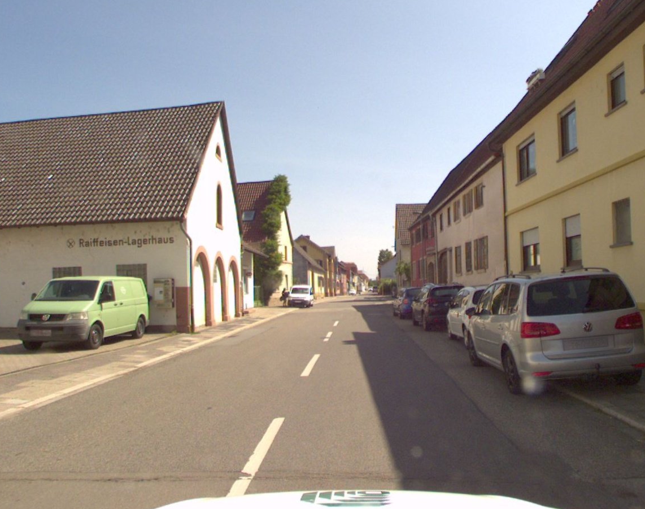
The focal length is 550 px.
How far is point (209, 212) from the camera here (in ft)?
76.0

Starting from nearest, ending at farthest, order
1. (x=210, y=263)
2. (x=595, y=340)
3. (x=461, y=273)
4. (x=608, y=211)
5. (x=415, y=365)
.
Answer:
(x=595, y=340) → (x=415, y=365) → (x=608, y=211) → (x=210, y=263) → (x=461, y=273)

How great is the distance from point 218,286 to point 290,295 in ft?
57.8

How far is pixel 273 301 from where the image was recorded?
4584 centimetres

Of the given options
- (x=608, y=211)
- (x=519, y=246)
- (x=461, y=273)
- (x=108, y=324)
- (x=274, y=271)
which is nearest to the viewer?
(x=608, y=211)

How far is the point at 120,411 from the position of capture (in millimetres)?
6997

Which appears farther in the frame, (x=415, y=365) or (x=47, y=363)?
(x=47, y=363)

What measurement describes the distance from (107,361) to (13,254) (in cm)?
1135

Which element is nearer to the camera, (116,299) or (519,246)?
(116,299)

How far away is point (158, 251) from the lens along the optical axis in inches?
780

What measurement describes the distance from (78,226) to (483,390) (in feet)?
56.6

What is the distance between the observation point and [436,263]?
34840 millimetres

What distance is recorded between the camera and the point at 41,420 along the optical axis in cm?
678

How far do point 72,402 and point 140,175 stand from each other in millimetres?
14926

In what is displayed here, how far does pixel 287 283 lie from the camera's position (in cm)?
5128

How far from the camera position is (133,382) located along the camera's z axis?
9.54 meters

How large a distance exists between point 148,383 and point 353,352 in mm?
4718

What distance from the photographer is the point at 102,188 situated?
69.2 feet

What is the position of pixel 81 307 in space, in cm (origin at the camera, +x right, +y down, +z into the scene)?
(-620, 138, 1413)

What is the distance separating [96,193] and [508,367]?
696 inches

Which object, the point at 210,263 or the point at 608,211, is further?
the point at 210,263

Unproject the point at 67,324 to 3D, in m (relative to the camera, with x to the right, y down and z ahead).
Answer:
(-6.43, 1.76, 13.85)

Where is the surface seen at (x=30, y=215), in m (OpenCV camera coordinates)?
(-10.69, -1.34, 20.36)
